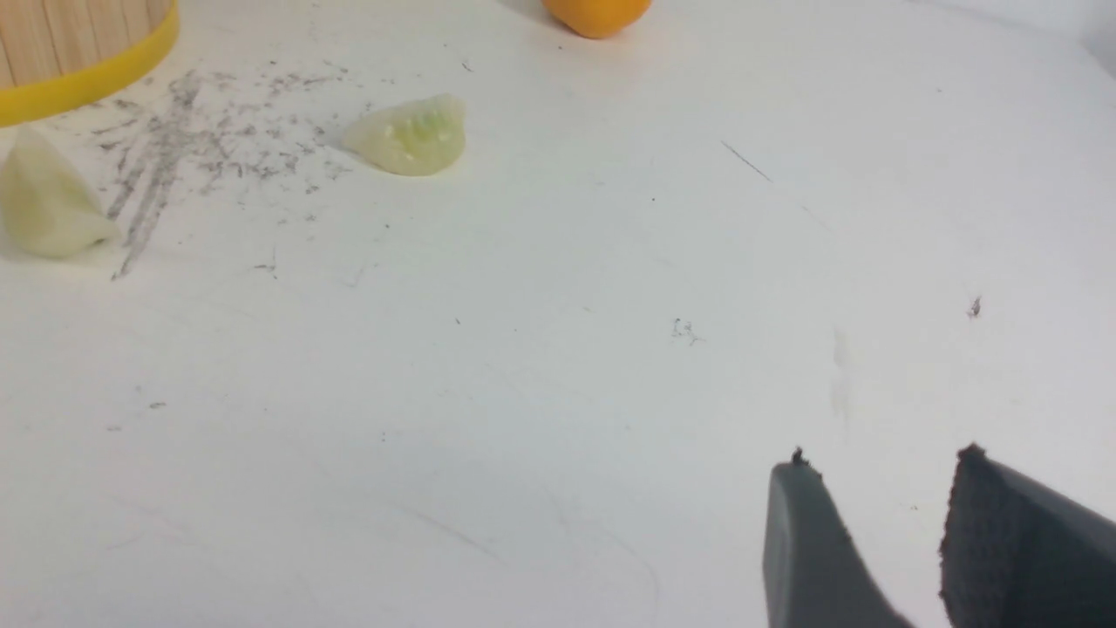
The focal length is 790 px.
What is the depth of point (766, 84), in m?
0.50
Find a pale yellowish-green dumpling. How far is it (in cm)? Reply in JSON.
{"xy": [408, 136], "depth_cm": 34.7}
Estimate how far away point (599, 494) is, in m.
0.25
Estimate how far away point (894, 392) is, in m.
0.31
